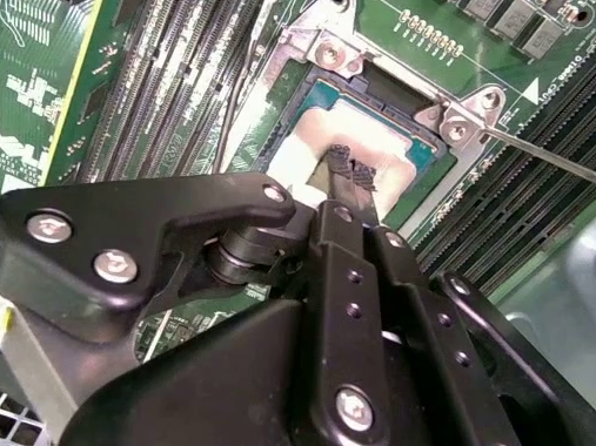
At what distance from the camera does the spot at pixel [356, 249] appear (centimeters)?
I'd say 10.7 centimeters.
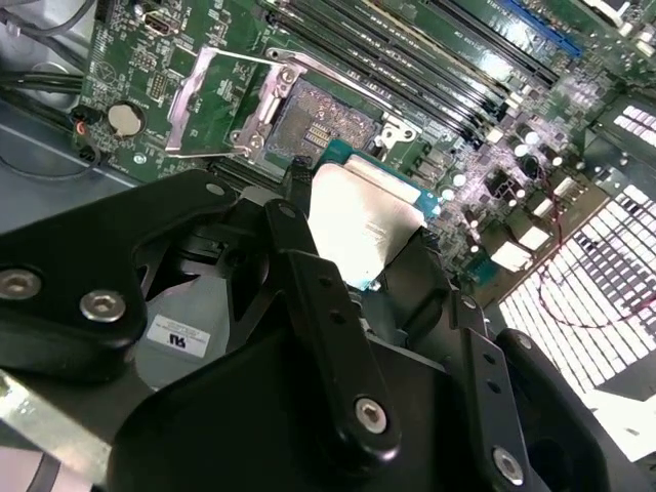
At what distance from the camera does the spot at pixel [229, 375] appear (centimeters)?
I'd say 6.5 centimeters.
